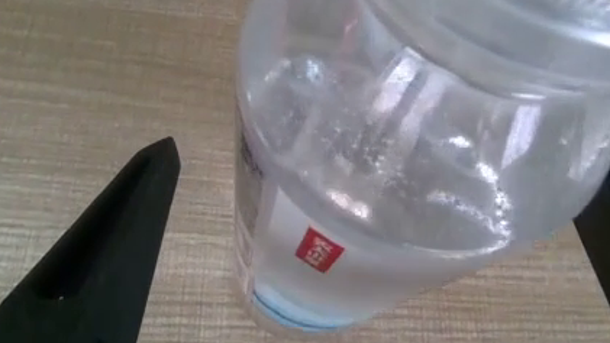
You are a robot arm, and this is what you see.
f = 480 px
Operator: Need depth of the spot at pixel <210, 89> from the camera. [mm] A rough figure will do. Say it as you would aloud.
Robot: two hundred forty-six millimetres
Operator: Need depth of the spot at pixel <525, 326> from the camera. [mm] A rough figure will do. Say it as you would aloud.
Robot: two hundred seventeen millimetres
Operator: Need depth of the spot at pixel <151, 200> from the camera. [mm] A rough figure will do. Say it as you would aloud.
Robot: one hundred one millimetres
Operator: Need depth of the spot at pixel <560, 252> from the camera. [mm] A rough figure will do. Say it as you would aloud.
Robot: two hundred thirty-five millimetres
